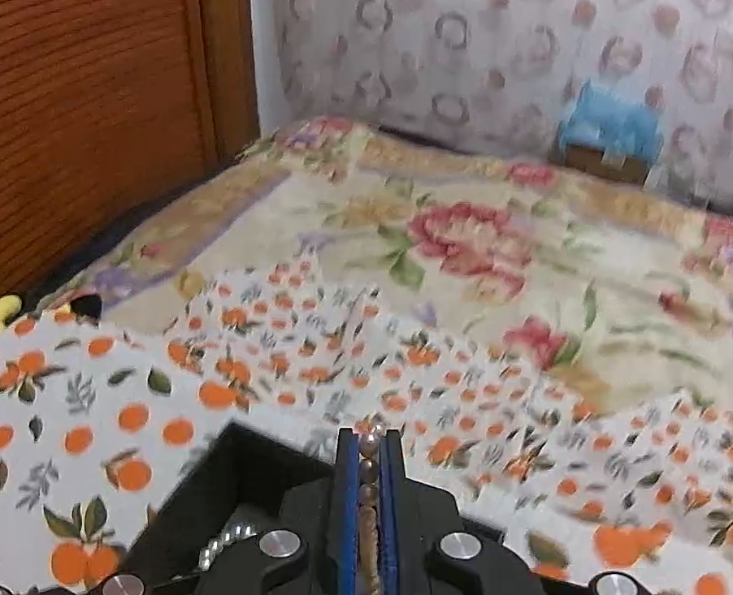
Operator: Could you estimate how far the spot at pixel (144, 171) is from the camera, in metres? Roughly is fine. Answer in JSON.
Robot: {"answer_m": 1.04}
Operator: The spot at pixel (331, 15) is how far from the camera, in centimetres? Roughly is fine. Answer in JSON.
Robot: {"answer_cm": 183}
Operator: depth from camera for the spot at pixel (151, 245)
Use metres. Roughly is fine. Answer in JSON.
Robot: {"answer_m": 0.84}
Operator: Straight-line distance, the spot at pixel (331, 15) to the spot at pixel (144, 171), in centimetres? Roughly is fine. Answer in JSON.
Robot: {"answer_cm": 123}
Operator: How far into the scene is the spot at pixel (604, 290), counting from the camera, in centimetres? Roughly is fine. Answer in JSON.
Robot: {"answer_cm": 84}
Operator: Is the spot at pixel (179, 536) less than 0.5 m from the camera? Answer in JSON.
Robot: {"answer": true}
